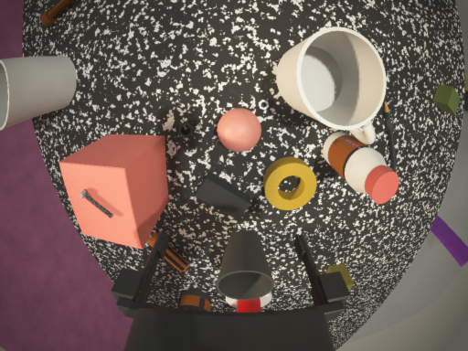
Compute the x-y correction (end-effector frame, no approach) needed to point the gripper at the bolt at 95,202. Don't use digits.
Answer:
Left five inches / up one inch.
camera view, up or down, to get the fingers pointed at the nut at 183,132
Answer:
Up.
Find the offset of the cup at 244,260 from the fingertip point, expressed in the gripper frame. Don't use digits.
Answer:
Right one inch / down three inches / forward two inches.
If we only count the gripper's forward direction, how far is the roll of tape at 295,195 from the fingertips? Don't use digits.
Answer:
Four inches.
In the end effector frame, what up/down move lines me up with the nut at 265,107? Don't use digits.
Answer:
Up three inches.
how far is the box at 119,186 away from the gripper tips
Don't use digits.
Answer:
Four inches.
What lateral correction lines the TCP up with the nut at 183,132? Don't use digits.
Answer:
Left two inches.
